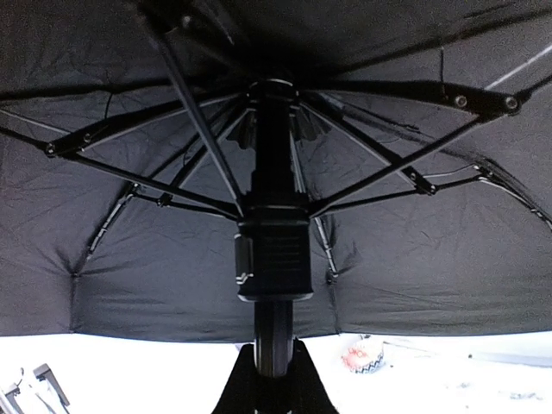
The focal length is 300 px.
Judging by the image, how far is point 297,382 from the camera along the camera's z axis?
0.068 m

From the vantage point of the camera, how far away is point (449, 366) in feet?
1.603

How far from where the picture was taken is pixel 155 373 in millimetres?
642

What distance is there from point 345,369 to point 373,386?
139mm

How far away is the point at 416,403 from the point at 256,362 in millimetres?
584

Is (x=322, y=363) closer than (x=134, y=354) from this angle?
No

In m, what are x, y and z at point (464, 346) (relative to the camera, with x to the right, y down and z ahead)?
(0.438, 0.317, 0.514)

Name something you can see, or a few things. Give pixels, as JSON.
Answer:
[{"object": "ribbed black plastic sliding block", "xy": [274, 260]}]

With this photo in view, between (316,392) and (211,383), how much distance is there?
775 millimetres

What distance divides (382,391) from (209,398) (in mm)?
445

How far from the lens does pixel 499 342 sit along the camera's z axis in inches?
17.33

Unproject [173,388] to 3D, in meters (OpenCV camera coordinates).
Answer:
(-0.247, 0.477, 0.644)

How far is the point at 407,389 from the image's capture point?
50.1 centimetres

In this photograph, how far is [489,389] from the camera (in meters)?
0.359

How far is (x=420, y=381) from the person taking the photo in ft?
1.640

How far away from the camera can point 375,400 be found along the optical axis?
522 mm
